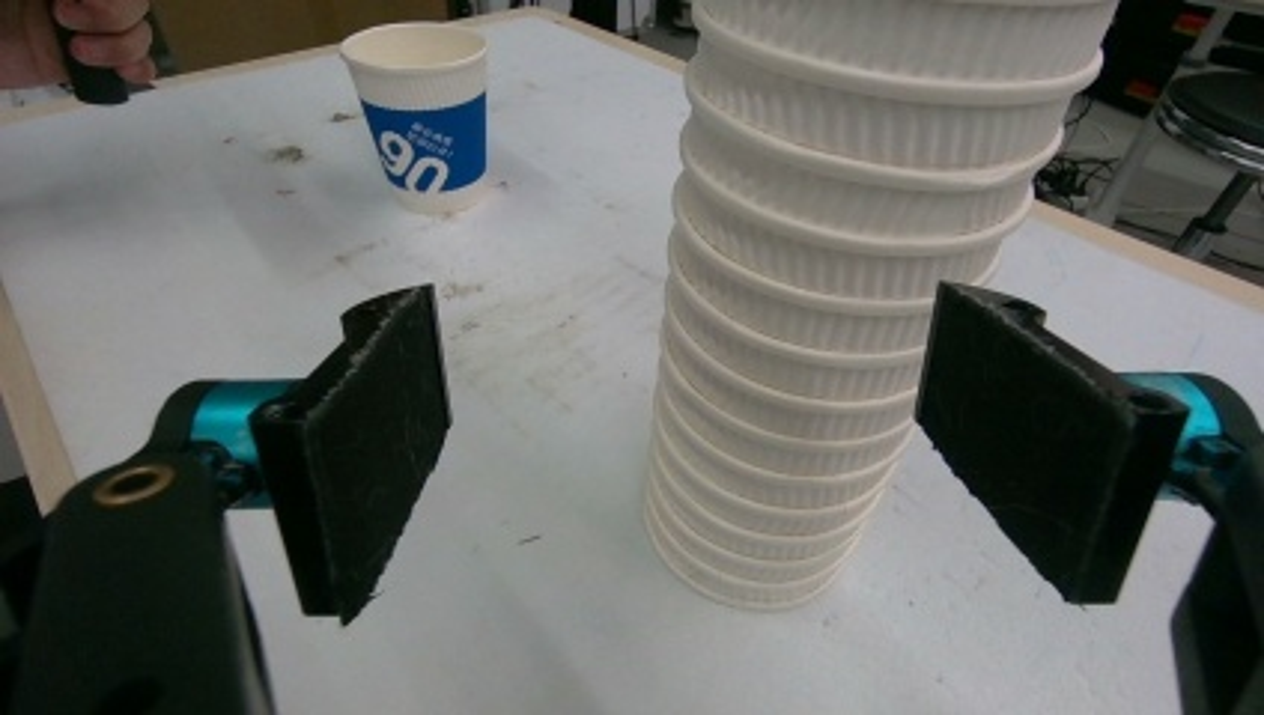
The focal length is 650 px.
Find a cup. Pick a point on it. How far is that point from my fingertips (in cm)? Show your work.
Where the fingertips would meet: at (682, 394), depth ≈ 11.2 cm
Cup: at (427, 102), depth ≈ 34.7 cm
Ahead = object depth - fingertip depth = 34.7 - 11.2 = 23.5 cm
Right of the fingertips ≈ -11.8 cm
Down from the fingertips ≈ -14.3 cm
Distance = sqrt(ahead^2 + right^2 + down^2) = sqrt(23.5^2 + (-11.8)^2 + (-14.3)^2) = 29.9 cm
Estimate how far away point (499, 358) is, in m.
0.306
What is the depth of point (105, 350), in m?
0.299
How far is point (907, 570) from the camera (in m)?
0.235
